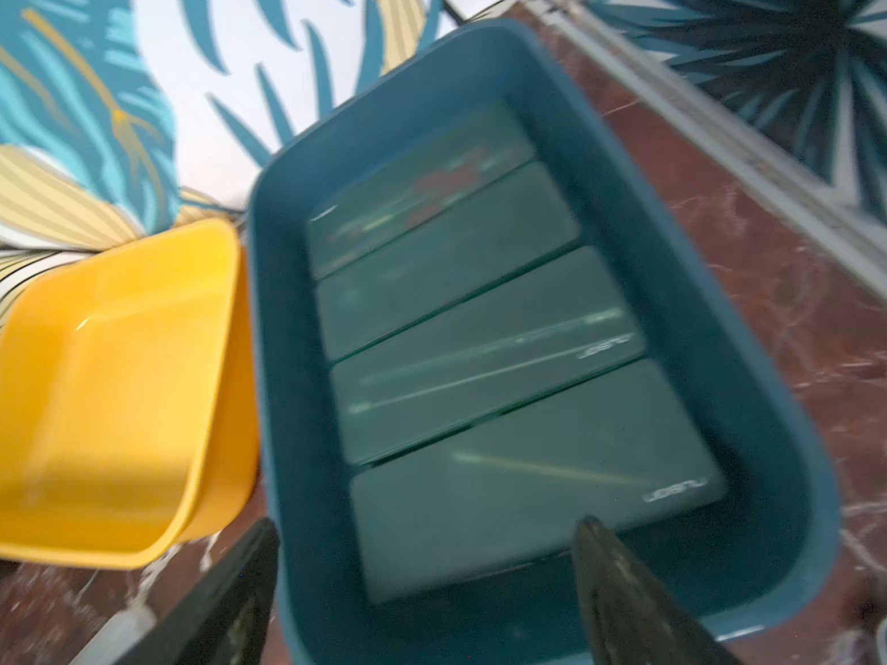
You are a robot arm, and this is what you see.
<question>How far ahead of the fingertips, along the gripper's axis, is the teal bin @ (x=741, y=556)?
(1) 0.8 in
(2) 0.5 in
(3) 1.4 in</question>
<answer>3</answer>
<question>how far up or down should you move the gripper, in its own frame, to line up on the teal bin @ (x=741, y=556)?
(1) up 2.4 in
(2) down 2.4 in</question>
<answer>2</answer>
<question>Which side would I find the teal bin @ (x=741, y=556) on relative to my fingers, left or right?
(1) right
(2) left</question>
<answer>1</answer>
